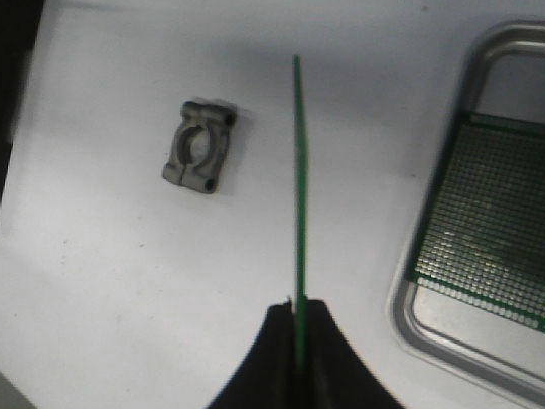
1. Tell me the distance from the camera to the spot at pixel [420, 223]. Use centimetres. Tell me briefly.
That's 22 cm.
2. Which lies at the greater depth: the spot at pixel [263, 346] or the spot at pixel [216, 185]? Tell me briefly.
the spot at pixel [216, 185]
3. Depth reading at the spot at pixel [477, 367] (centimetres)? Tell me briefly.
The depth is 21 cm.
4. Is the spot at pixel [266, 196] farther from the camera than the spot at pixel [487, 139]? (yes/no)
yes
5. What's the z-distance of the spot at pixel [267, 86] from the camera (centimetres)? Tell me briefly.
Looks like 29 cm.
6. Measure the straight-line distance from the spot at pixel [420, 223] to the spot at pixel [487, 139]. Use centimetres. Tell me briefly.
Somewhere around 5 cm.
